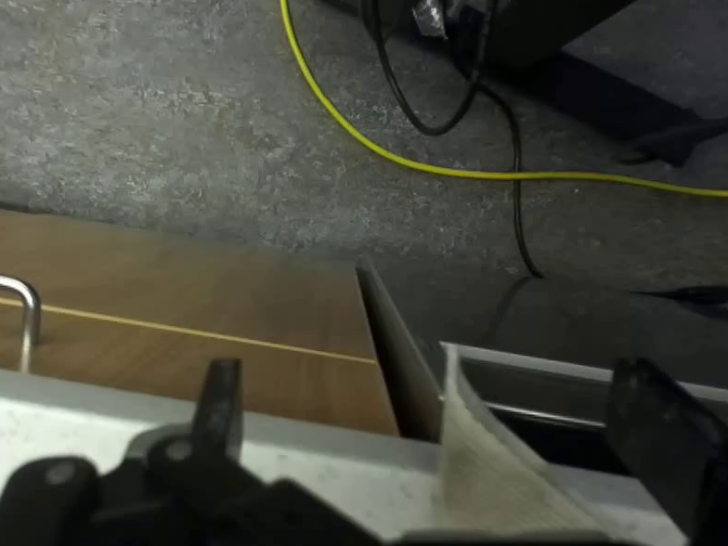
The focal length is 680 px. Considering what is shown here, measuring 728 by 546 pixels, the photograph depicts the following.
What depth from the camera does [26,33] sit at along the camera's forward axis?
38.00 inches

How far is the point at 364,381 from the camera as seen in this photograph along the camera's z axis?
1.121 ft

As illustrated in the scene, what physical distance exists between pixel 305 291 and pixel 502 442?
0.421 metres

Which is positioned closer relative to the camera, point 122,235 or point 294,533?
point 294,533

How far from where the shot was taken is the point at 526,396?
0.297 meters

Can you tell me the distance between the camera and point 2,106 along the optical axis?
973 millimetres

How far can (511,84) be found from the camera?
3.135 ft

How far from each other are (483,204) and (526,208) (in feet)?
0.200

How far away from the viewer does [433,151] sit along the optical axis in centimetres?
99.9

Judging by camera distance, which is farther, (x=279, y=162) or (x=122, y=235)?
(x=279, y=162)

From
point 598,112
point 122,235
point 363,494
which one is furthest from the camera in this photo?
point 598,112

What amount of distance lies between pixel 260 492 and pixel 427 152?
0.932m

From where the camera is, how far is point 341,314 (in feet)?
1.686

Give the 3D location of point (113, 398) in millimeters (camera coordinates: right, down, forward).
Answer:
(-81, 41, 213)

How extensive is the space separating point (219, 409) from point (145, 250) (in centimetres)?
59.8

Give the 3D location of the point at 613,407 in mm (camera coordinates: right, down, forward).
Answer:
(57, 31, 164)

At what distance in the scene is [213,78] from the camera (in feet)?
3.210

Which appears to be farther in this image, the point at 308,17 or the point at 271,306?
the point at 308,17

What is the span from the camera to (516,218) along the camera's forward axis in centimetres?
101.3

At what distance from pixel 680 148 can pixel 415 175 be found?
34.4 cm

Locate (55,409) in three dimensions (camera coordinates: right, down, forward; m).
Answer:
(-0.094, 0.042, 0.199)

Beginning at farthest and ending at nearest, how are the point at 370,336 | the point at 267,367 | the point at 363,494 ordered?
1. the point at 370,336
2. the point at 267,367
3. the point at 363,494

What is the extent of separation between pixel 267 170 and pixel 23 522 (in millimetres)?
926
